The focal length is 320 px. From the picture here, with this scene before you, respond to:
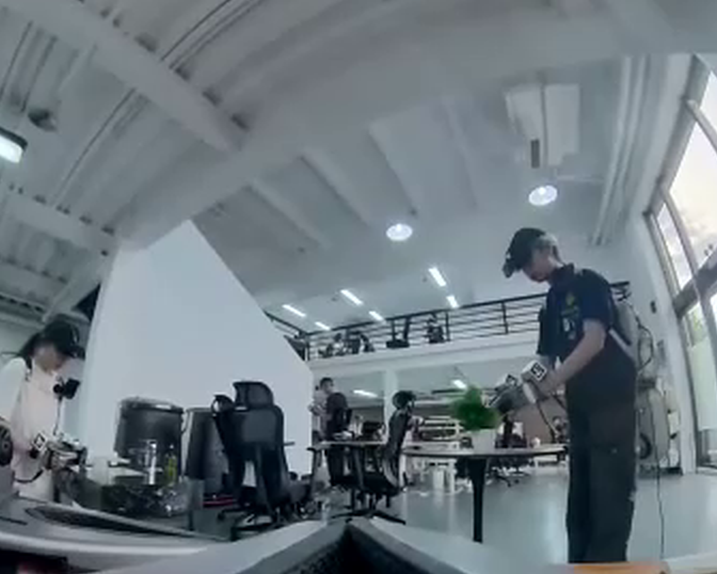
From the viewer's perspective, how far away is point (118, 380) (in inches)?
90.81

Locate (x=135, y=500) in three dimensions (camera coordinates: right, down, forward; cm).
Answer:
(-91.1, 80.4, 93.7)

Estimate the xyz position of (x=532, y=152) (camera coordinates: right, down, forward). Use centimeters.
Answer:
(242.2, -199.5, 429.9)

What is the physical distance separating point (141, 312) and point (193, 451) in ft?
4.920

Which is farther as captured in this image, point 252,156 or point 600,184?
point 600,184

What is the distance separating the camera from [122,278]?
2497mm

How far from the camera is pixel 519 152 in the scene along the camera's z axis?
5069 millimetres

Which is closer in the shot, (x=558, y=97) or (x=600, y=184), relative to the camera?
(x=558, y=97)

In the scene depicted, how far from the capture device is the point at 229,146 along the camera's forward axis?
185.4 cm

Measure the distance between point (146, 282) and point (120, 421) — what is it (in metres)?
1.308

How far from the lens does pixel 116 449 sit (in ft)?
6.847

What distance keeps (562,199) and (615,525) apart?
19.829ft

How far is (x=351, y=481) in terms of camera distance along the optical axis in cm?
224.8

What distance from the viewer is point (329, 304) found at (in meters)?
7.891

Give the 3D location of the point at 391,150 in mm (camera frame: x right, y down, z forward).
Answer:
(546, -2308, 5432)

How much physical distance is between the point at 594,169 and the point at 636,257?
165.3cm

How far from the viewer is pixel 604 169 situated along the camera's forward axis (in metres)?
4.693

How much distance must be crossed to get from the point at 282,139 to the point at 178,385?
2.619 meters

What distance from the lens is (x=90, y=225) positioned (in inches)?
100.37

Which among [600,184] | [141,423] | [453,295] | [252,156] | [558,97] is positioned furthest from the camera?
[453,295]

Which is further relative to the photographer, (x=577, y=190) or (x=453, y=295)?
(x=453, y=295)

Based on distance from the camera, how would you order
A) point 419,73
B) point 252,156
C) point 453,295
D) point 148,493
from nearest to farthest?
point 148,493, point 419,73, point 252,156, point 453,295

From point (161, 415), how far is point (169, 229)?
63.43 inches
